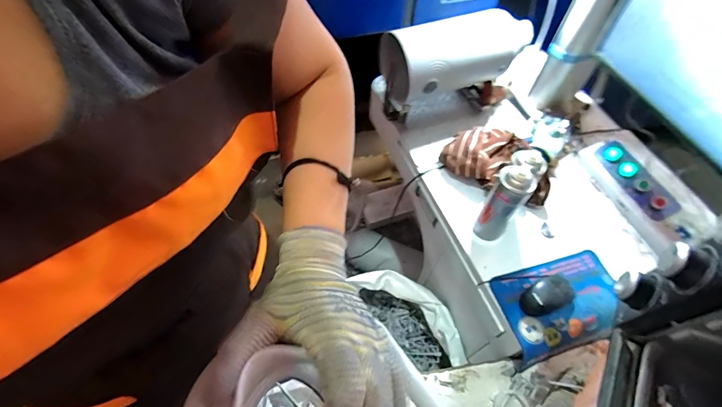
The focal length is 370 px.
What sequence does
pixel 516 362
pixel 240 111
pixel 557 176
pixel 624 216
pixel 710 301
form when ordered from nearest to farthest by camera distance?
pixel 240 111 → pixel 710 301 → pixel 516 362 → pixel 624 216 → pixel 557 176

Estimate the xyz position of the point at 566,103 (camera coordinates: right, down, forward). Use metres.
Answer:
(0.584, -0.284, 1.063)

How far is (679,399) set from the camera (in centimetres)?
44.8

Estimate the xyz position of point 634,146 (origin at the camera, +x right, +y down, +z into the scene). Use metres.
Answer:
(0.703, -0.146, 0.961)

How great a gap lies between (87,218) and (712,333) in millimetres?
597

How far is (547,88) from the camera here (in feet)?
3.54

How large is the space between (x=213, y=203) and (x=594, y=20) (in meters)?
1.17

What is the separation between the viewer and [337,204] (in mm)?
332

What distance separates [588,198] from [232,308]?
0.92 meters

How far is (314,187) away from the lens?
12.71 inches

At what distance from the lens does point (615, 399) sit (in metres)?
0.46

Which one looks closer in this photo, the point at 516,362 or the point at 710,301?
the point at 710,301

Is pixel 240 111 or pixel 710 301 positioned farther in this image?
pixel 710 301

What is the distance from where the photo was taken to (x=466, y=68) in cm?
90.3

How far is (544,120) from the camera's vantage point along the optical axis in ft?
3.42

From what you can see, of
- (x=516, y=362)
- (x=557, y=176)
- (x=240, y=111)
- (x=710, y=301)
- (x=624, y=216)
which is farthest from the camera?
(x=557, y=176)

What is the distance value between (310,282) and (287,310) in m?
0.03

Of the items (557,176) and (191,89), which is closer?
(191,89)

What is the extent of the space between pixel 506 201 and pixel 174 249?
2.079 feet

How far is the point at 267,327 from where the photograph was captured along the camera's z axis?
241mm

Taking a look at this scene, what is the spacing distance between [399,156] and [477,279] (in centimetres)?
40.9

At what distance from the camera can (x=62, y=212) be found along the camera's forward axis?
18.6cm

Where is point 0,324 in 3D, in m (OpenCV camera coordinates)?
(-0.171, 0.057, 0.177)
